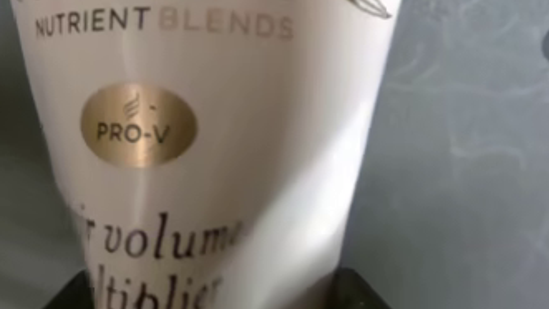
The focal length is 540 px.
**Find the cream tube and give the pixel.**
(x=186, y=58)

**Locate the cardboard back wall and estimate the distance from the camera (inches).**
There isn't a cardboard back wall in this view.

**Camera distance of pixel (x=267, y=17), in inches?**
2.5 inches

